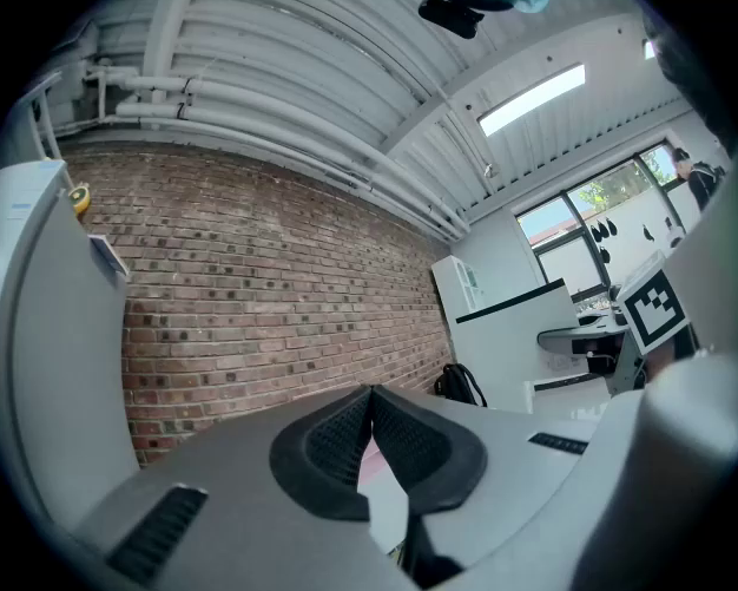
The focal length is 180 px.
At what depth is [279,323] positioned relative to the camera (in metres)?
0.792

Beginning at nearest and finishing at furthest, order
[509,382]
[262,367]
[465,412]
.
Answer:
[465,412], [262,367], [509,382]

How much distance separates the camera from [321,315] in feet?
3.119

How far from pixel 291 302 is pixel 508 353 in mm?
1988

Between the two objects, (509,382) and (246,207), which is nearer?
(246,207)

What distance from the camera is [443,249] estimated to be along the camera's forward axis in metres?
2.621

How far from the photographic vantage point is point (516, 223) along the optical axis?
6.904ft

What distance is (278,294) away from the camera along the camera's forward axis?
834 mm

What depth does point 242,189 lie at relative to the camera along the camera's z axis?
85.3cm

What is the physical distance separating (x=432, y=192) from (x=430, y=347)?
1.550 m

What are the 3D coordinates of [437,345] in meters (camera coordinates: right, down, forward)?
(0.662, 0.476, 1.610)

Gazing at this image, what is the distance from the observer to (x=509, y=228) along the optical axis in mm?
2191

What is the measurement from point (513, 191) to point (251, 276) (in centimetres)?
341.7

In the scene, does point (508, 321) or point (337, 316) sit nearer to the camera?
point (337, 316)

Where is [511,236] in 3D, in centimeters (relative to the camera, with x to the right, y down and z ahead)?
(211.7, -88.9, 217.5)

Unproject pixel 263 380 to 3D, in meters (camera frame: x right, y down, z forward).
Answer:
(-0.454, 0.364, 0.658)

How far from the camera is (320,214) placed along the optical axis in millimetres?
1195

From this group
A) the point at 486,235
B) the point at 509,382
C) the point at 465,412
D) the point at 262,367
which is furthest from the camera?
the point at 486,235

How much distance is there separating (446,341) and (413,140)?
1953 mm

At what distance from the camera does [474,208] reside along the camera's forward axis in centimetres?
251.3

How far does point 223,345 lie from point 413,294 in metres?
1.436

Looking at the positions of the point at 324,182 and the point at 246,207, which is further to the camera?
the point at 324,182

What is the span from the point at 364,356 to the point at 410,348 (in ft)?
1.516
